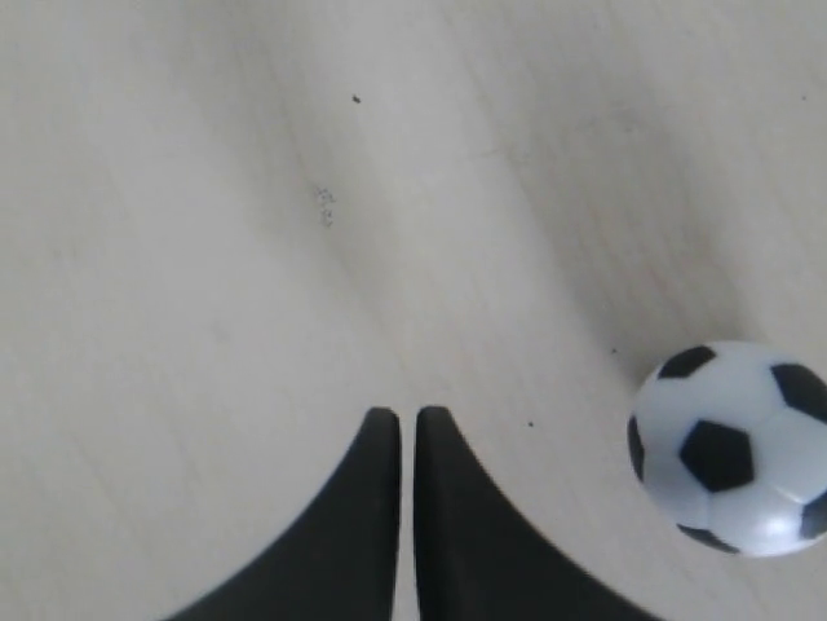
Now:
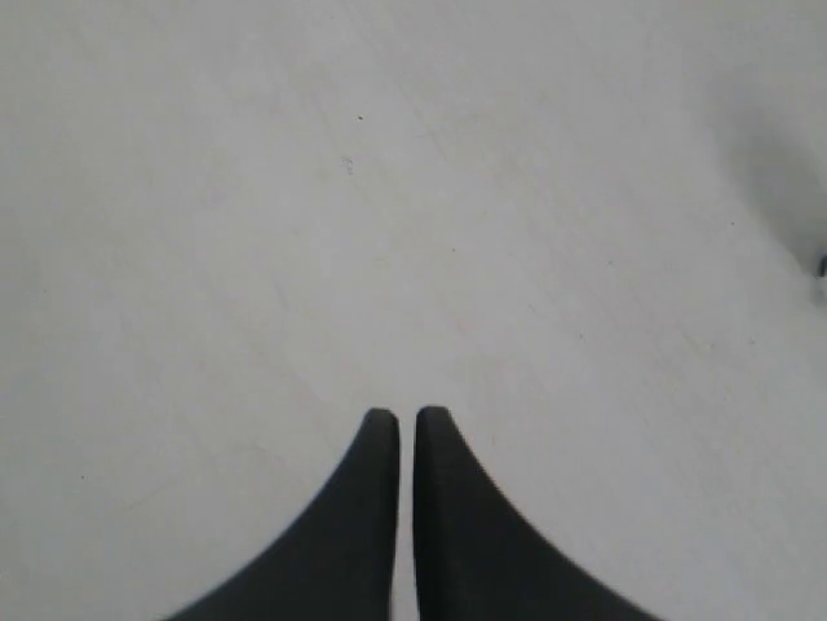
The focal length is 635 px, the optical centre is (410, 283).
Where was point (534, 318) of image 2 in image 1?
[682, 601]
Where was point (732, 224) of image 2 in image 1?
out of view
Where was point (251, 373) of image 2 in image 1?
[120, 581]
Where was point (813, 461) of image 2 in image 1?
out of view
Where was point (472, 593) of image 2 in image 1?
on the gripper
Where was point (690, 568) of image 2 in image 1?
out of view
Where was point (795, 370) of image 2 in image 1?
out of view
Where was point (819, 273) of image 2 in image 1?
out of view
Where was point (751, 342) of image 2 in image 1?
out of view
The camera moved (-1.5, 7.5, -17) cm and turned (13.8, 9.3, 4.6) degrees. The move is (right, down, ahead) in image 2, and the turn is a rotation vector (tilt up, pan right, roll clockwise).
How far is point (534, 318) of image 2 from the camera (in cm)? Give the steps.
Same point in image 1: (682, 601)
Lens distortion: small
Without the rotation = (682, 601) rotated by (-13.8, -9.3, -4.6) degrees = (632, 771)
Shift in y = 771 - 318 = 453 px
Pixels from centre = 771 - 283 = 488 px
Depth = (focal length * move down - pixels from centre * move ahead) / shift = (635 * 7.5 - 488 * (-17)) / 453 = (4762.5 - (-8296)) / 453 = 13058.5 / 453 = 28.8 cm
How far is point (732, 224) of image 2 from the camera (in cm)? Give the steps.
Same point in image 1: out of view, so can't triangulate
Depth ≈ 28.9 cm
